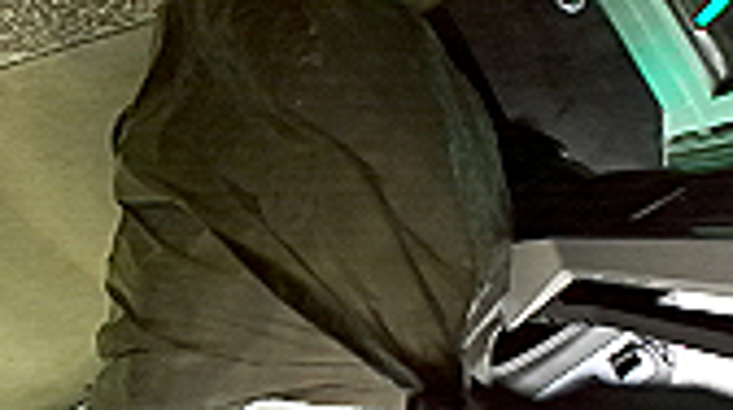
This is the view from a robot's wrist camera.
Input: Give me the depth of the spot at column 477, row 32. Answer in inches.
Output: 20.0 inches
Input: How far does the camera sit from the spot at column 578, row 233 (inches)?
Output: 9.6 inches
Input: how much deeper in the frame is the spot at column 45, row 220 than the spot at column 565, row 298
Answer in inches.
Output: 13.5 inches
Input: depth from camera for the spot at column 32, row 124
Answer in inches.
Output: 24.5 inches
Input: Is the camera more than 19 inches away from the spot at column 41, row 128?
Output: Yes
Input: How far off is the spot at column 434, row 390 from whoever took this picture (inches)?
Output: 4.2 inches
Input: In the actual world, the spot at column 477, row 32 is how far from the spot at column 434, row 390 (inches)?
Output: 19.8 inches
Input: how far between the spot at column 41, row 128 and the spot at column 578, row 233
Answer in inches.
Output: 29.9 inches
